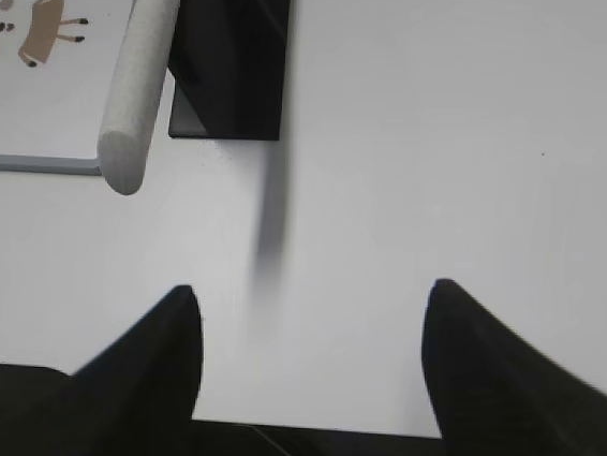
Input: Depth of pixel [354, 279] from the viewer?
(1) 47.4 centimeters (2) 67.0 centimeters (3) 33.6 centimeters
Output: (3) 33.6 centimeters
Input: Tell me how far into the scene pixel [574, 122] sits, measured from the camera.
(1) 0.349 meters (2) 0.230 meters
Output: (1) 0.349 meters
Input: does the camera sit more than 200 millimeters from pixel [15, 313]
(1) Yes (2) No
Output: (1) Yes
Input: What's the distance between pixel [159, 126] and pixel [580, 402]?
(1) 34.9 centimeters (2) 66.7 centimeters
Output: (1) 34.9 centimeters
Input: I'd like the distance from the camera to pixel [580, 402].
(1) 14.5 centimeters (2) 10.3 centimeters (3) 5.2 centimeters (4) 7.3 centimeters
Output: (4) 7.3 centimeters
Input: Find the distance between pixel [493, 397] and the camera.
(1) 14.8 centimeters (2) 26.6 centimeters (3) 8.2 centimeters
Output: (3) 8.2 centimeters
